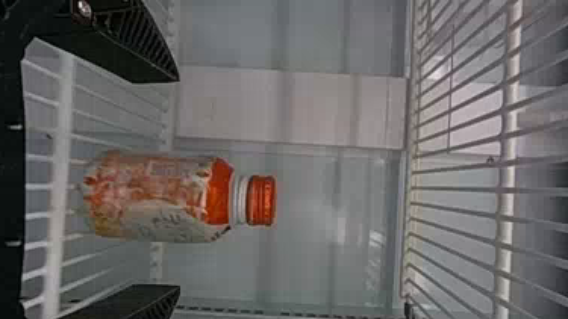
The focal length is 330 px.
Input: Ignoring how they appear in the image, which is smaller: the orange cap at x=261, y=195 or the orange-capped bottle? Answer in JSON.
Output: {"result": "orange cap"}
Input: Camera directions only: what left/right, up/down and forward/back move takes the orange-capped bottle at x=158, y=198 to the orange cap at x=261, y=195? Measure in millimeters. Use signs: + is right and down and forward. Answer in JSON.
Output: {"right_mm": 66, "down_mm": -1, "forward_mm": 16}
